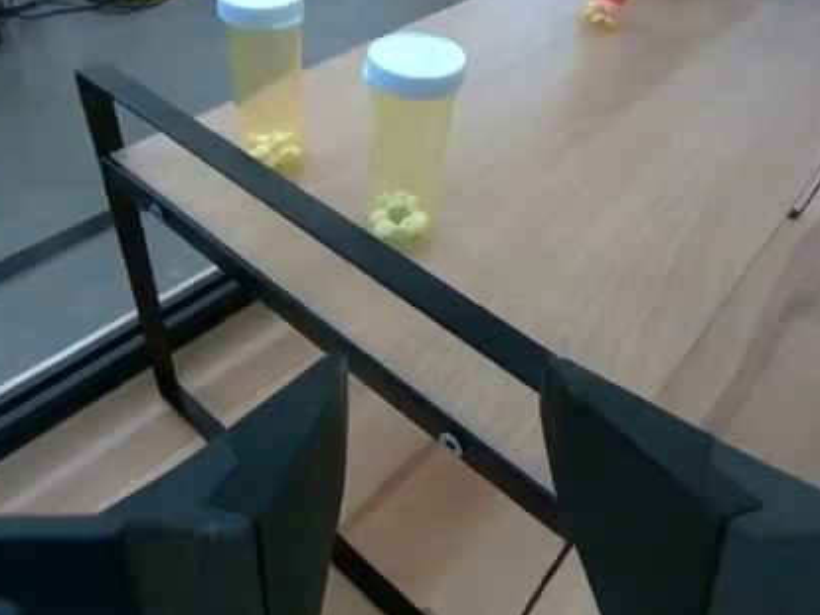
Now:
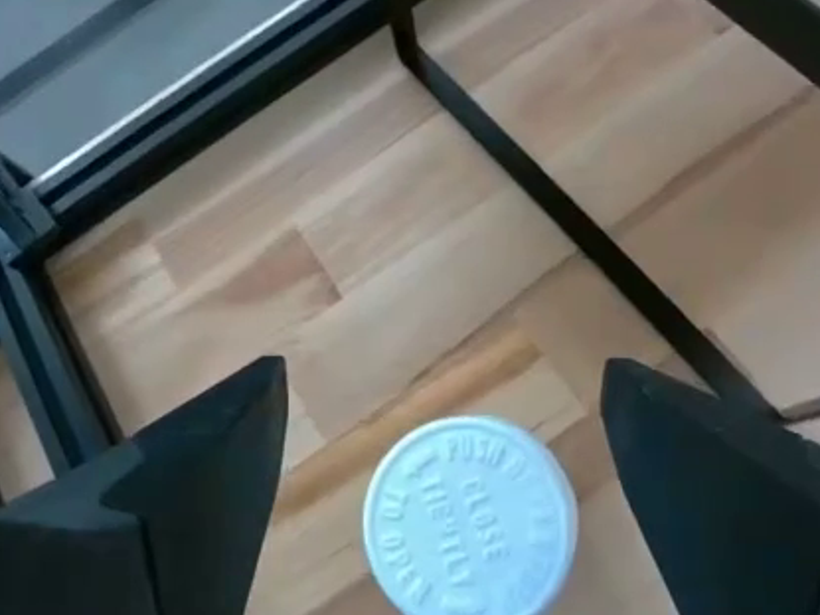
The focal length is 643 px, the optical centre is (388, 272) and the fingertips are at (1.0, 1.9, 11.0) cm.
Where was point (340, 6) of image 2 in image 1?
[108, 353]
